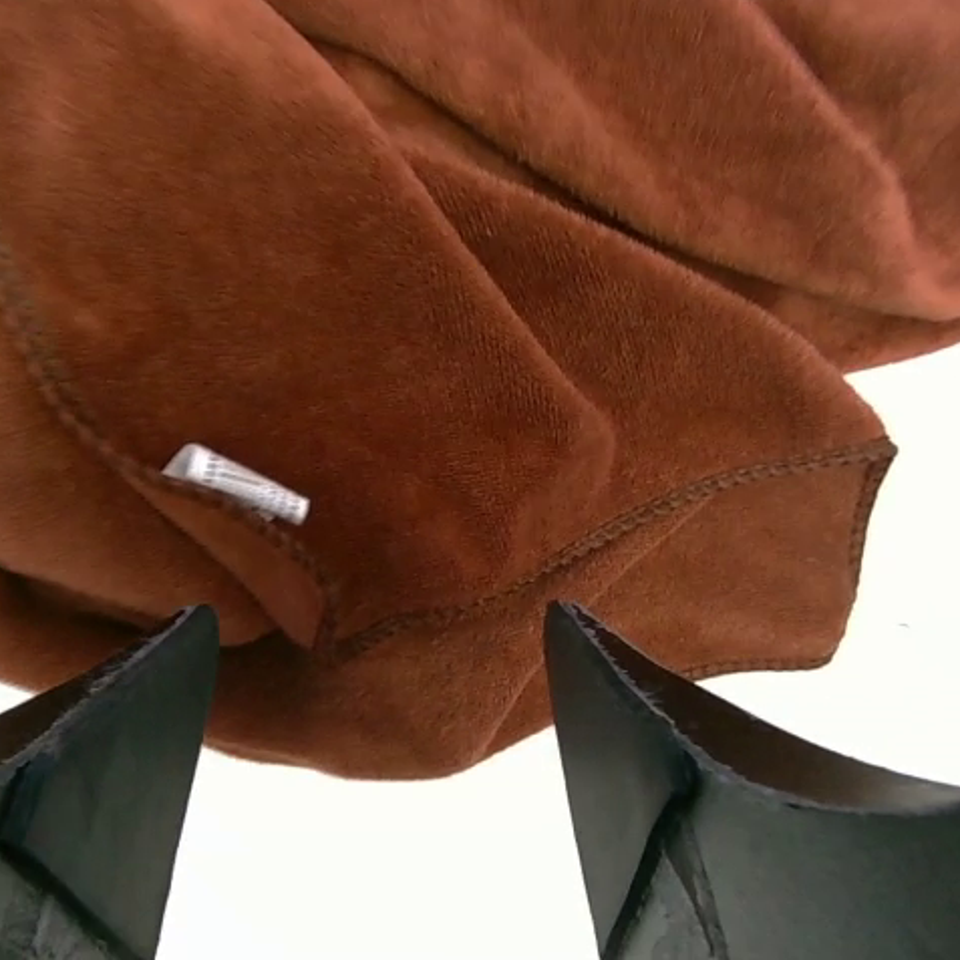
Measured from the fingertips, the brown cloth at 522,276 is 7.6 cm away.
To be level with the white care label at 196,465, the gripper must still advance 2.2 cm.
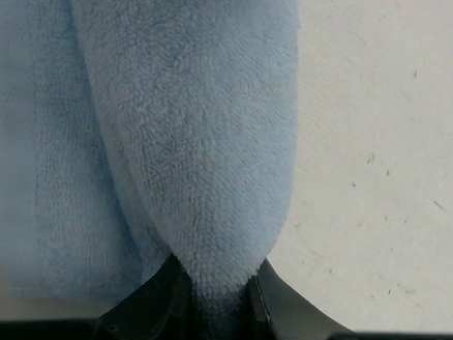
Measured from the fingertips, the blue towel at 147,67 is 6.9 cm away.
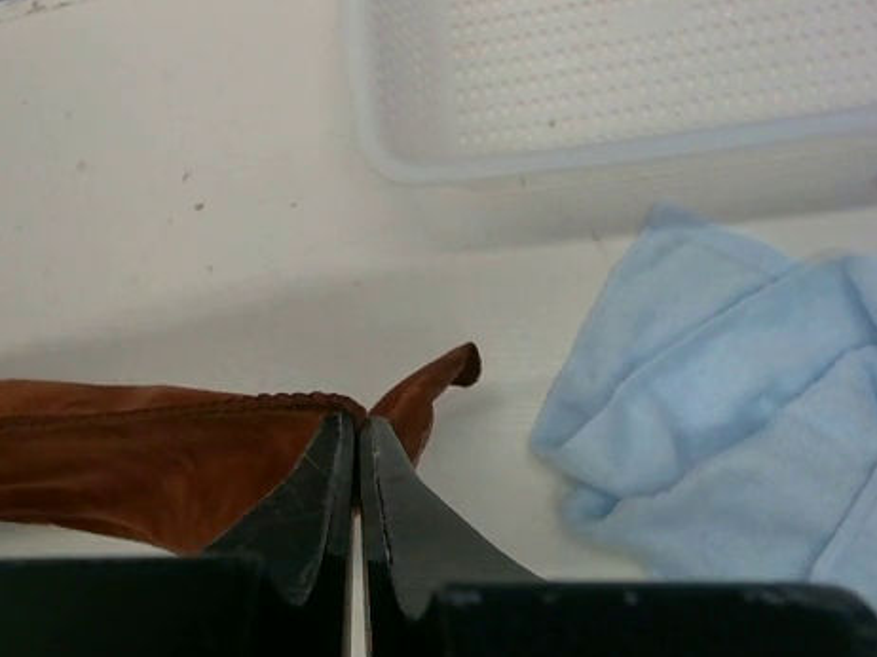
Measured from the fingertips, the light blue towel at 748,416 is 34.0 cm away.
